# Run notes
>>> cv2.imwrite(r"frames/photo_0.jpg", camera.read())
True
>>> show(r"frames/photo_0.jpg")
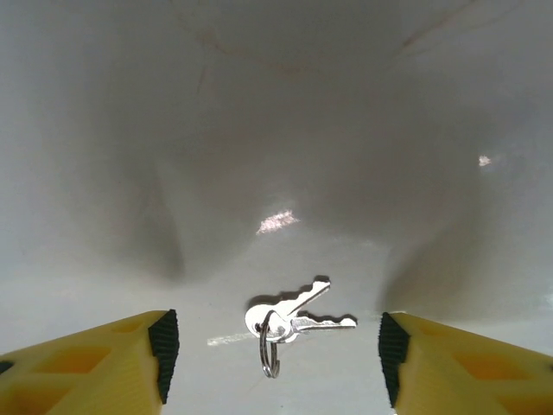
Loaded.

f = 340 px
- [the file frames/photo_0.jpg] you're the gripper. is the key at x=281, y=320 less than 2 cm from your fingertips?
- yes
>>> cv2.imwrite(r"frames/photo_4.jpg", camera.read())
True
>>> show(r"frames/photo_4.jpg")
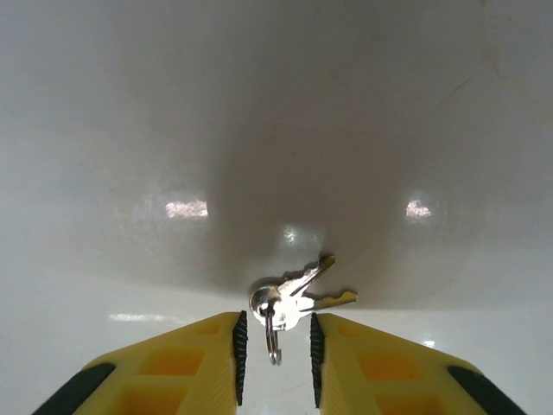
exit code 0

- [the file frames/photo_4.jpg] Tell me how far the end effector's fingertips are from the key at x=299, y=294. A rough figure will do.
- 1 cm
